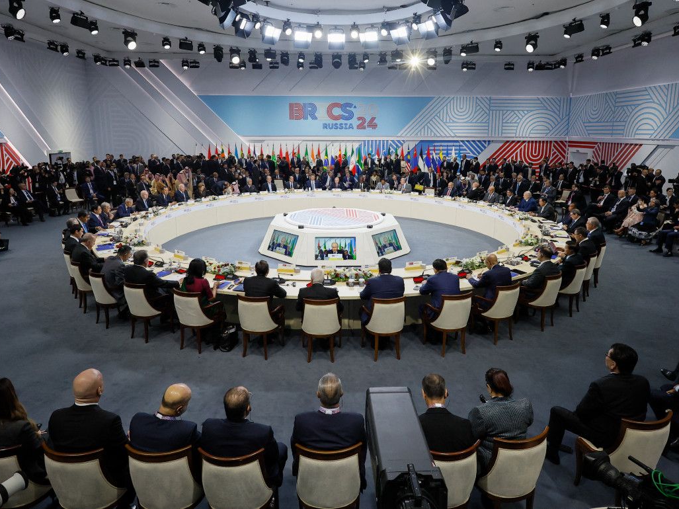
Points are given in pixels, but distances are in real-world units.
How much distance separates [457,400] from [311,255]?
16.8ft

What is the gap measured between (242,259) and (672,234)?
9.67 metres

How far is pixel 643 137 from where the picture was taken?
16247 millimetres

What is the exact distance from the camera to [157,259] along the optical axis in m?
7.71

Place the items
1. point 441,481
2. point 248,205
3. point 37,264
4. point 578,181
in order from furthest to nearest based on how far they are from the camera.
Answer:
point 578,181 > point 248,205 > point 37,264 > point 441,481

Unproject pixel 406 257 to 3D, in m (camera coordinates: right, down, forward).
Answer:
(1.51, 0.07, 10.56)

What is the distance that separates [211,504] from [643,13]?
40.1 ft

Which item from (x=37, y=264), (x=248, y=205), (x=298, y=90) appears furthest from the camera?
(x=298, y=90)

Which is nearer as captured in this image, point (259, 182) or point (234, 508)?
point (234, 508)

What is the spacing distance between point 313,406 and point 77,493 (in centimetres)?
237

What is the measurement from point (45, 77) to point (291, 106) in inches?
370

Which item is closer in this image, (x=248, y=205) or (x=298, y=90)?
(x=248, y=205)

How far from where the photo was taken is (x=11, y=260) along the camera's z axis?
33.9 feet

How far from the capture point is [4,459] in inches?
119

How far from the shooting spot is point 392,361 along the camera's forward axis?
5956 millimetres

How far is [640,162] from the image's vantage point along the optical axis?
1657cm

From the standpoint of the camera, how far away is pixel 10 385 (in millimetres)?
3199

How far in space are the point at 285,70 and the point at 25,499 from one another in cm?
1998

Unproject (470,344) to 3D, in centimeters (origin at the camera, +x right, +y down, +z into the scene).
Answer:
(178, 123, 642)

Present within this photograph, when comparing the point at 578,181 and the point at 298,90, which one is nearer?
the point at 578,181

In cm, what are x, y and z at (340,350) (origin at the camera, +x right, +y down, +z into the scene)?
(1, 127, 629)

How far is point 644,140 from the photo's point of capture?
16.2 meters

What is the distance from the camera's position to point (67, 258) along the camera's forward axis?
7824 millimetres
